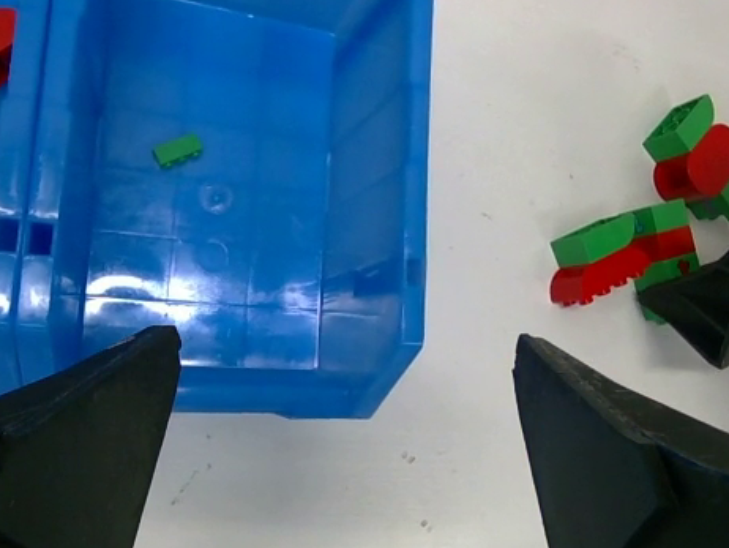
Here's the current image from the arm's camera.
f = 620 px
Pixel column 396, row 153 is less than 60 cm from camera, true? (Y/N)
Y

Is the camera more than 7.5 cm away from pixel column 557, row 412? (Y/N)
Y

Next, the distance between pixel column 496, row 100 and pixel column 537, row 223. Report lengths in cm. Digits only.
8.8

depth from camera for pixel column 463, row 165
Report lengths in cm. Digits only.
40.4

